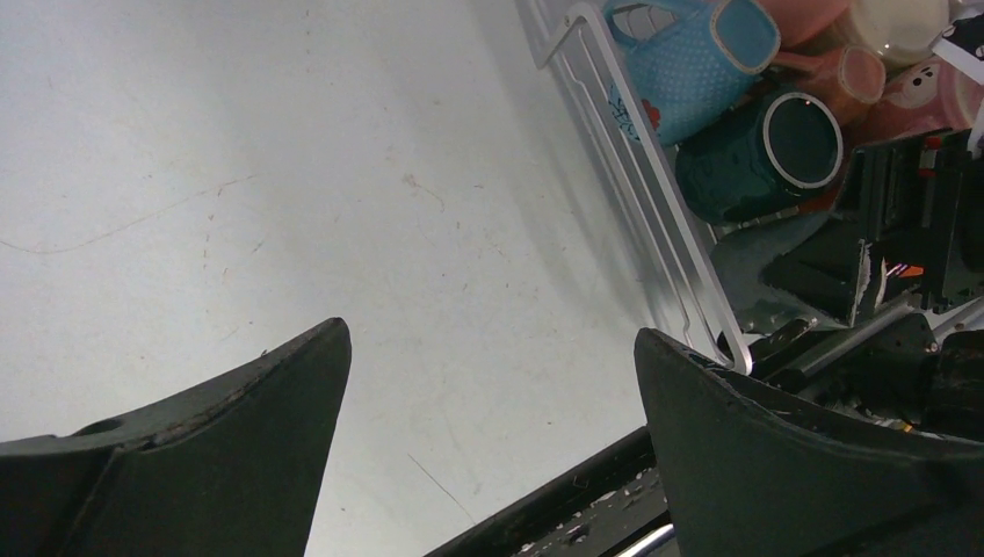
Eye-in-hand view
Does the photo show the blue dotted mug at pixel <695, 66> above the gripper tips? Yes.
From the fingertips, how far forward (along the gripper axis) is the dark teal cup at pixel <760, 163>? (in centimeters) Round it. Looks like 20 centimeters.
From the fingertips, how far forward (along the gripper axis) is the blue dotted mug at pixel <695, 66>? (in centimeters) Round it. Looks like 23 centimeters.
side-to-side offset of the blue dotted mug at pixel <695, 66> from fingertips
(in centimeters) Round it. 13 centimeters to the right, approximately.
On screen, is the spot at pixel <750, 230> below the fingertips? No.
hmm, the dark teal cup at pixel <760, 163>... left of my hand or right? For the dark teal cup at pixel <760, 163>, it's right.
